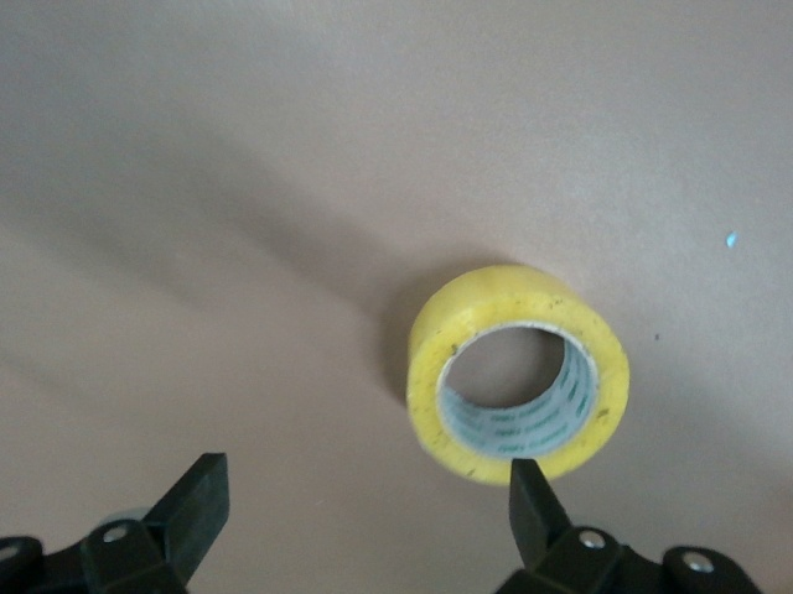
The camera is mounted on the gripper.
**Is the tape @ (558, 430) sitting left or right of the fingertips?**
Right.

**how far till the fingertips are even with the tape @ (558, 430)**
90 mm.

